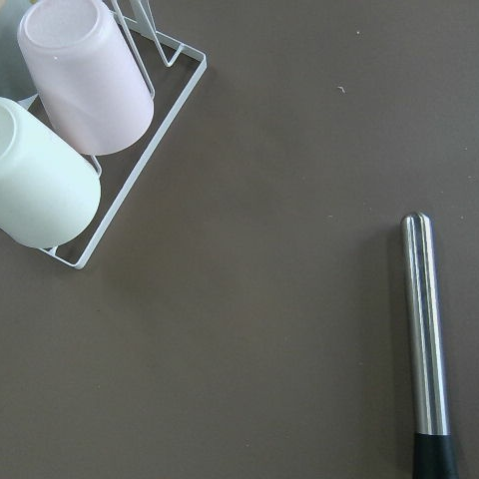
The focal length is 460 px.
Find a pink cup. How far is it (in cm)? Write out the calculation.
Location: (83, 67)
Opposite edges: (39, 93), (131, 53)
Size in pixels = √((131 − 39)² + (93 − 53)²) = 100 px
Actual size ≈ 6.3 cm
Distance from the camera = focal length × actual size ÷ size in pixels = 460 × 6.3 ÷ 100 = 29.0 cm
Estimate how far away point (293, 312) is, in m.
0.385
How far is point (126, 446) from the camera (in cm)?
36.5
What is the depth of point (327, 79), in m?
0.435
